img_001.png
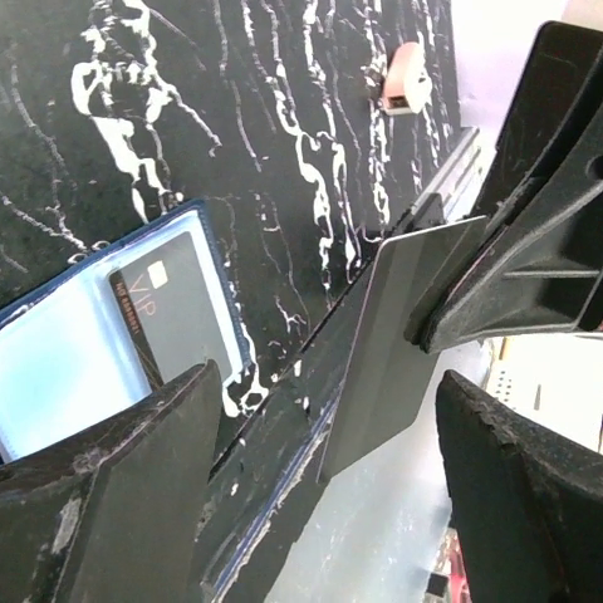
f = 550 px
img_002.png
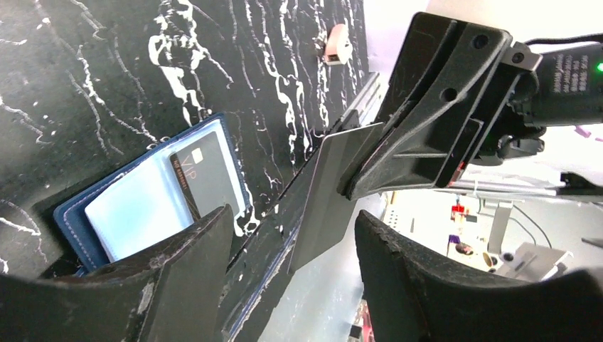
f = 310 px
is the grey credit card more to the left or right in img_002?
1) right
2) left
2
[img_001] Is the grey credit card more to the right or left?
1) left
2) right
1
